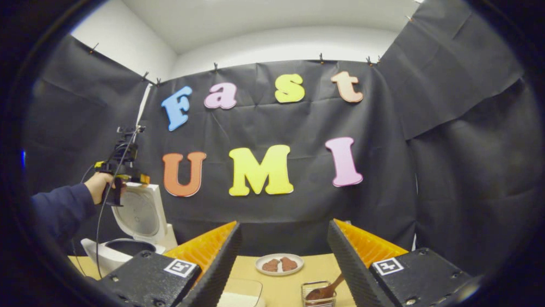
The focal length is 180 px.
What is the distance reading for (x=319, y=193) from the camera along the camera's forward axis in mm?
833

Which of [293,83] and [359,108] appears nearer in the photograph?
[359,108]

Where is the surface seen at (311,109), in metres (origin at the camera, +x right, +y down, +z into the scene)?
(0.228, -0.294, 0.988)

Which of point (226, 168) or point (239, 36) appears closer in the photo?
point (226, 168)

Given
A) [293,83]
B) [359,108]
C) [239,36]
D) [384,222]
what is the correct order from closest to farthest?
[384,222] < [359,108] < [293,83] < [239,36]

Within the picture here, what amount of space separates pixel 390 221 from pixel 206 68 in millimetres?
2166

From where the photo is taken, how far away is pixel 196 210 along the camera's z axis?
868 millimetres

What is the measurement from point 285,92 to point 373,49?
1262 millimetres

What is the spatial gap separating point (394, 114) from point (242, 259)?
124.9 cm

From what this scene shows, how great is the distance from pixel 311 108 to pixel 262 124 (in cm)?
31.5

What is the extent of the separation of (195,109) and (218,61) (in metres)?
0.963

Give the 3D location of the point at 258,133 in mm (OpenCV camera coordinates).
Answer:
(-79, -130, 979)

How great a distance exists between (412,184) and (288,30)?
2.118 m

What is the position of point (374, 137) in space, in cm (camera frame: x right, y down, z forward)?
(58.4, -10.2, 87.9)

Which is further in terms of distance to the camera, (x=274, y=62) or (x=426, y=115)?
(x=274, y=62)

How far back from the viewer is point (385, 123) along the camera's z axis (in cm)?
87.7

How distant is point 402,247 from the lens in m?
0.647

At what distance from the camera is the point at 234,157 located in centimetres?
95.0

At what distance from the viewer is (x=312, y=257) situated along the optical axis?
24.77 inches

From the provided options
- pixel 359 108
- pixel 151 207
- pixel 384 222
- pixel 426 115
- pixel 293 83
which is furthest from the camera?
pixel 293 83

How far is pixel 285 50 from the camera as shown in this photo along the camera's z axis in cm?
143.1

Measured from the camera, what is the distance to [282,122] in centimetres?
97.4

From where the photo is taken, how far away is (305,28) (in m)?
1.518
